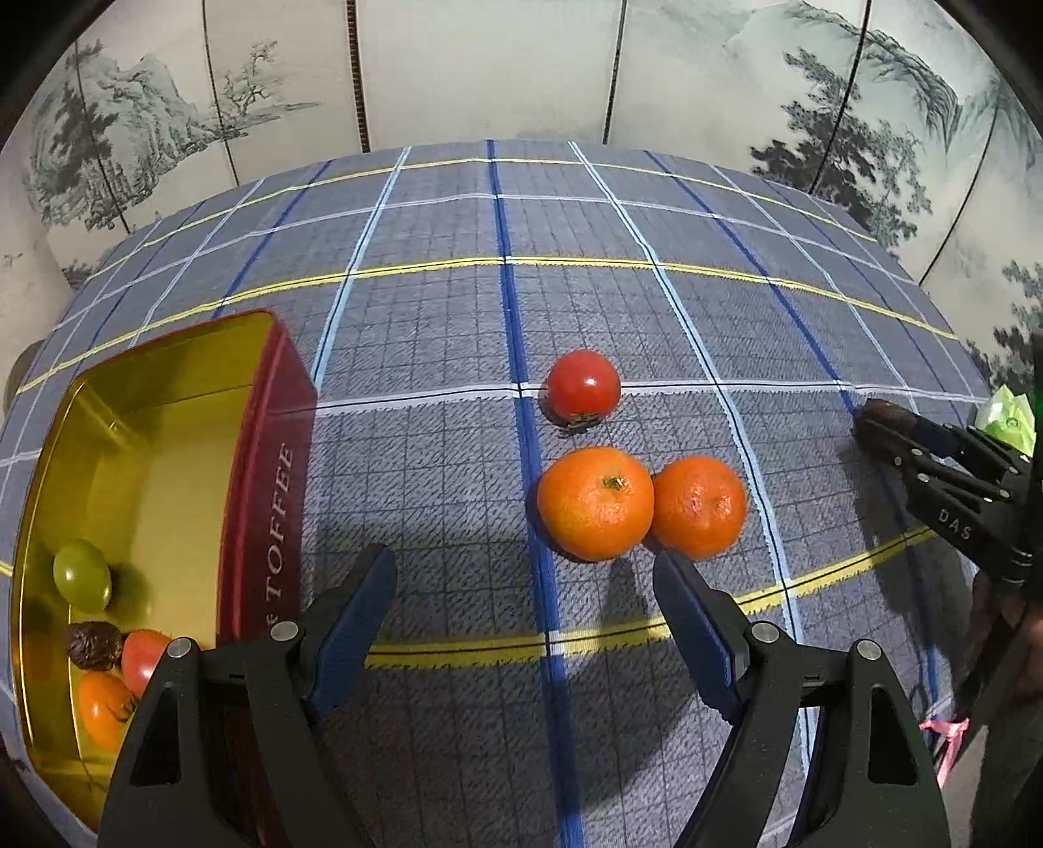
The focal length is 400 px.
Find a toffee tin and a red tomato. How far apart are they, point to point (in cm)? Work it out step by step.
Toffee tin: at (261, 469), depth ≈ 11.3 cm
Red tomato: at (581, 387), depth ≈ 15.4 cm
Difference across the image ≈ 11.5 cm
Depth difference = 15.4 - 11.3 = 4.1 cm
Total distance = √(difference across the image² + depth difference²) = √(11.5² + 4.1²) = 12.2 cm
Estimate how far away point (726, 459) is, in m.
0.168
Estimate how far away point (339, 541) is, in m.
0.140
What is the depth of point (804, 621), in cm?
12.7
